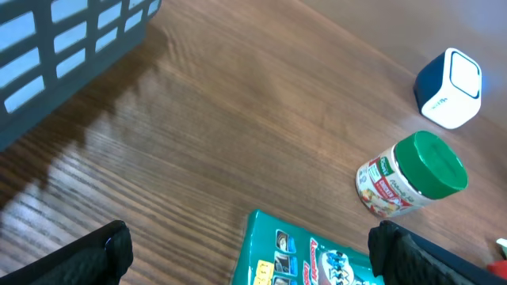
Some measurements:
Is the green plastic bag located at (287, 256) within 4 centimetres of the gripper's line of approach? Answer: No.
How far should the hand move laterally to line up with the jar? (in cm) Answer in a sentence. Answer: Compared with the fingertips, the jar sits off to the side by 15.1 centimetres right.
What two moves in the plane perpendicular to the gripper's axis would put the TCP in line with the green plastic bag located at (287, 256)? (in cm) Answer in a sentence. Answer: The in-plane displacement from the gripper axis to the green plastic bag located at (287, 256) amounts to 2.7 centimetres right and 9.5 centimetres down.
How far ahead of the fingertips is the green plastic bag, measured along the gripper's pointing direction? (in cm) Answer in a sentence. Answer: The remaining forward travel before the fingers are even with the green plastic bag is 6.9 centimetres.
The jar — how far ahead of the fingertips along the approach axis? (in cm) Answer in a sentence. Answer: The along-axis distance from the fingertips to the jar works out to 13.0 centimetres.
